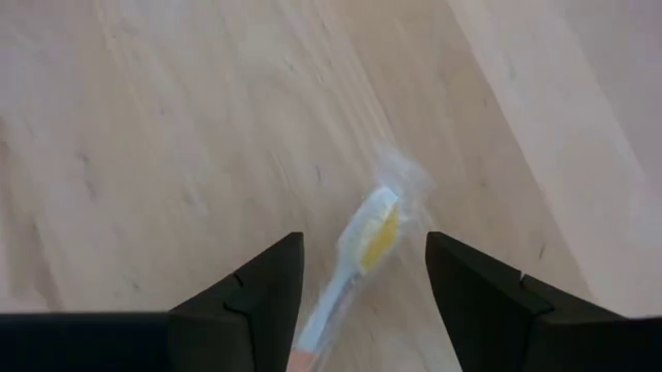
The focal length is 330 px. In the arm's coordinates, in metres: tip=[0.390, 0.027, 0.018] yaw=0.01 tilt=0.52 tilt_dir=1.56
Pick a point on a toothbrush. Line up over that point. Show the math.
Toothbrush: at (366, 242)
Where the gripper would land: (359, 242)
Error right in the picture ≈ 0.003 m
Error up in the picture ≈ 0.000 m
Picture right, in the arm's axes = (cos(yaw), sin(yaw)) = (cos(0.01), sin(0.01)) = (1.000, 0.010)
Picture up, in the arm's axes = (-sin(yaw), cos(yaw)) = (-0.010, 1.000)
Move = error right × picture right + error up × picture up = 0.003 × (1.000, 0.010) + 0.000 × (-0.010, 1.000) = (0.003, 0.000) m
Target = tip + move = (0.390, 0.027) + (0.003, 0.000) = (0.393, 0.027) m
Length of the move = √(0.003² + 0.000²) = 0.003 m
Lined up before moving (within 0.02 m)? 0.003 < 0.02, so yes
